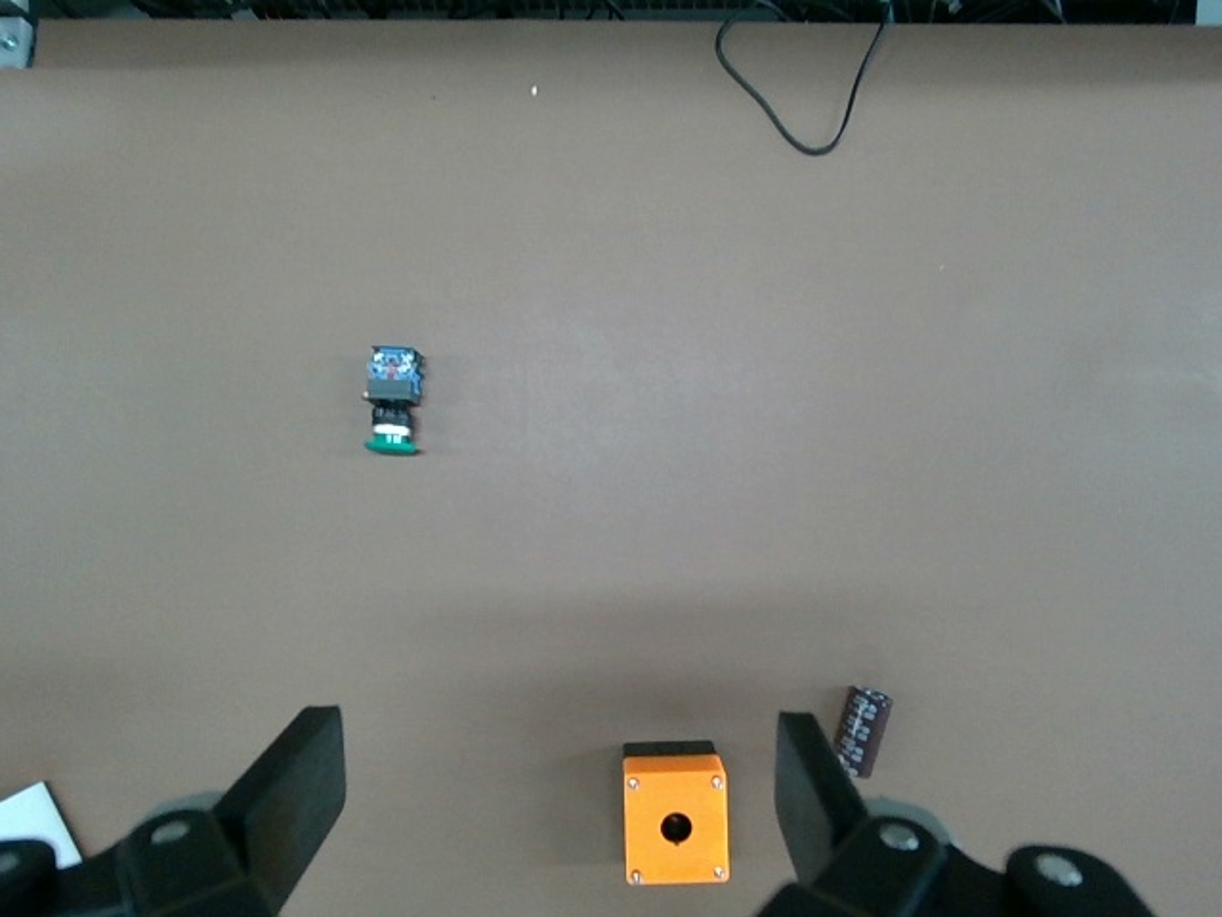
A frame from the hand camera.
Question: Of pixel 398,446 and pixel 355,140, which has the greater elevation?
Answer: Pixel 398,446.

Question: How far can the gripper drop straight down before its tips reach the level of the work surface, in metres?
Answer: 0.418 m.

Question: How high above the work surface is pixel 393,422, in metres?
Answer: 0.028 m.

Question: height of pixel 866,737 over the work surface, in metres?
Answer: 0.029 m.

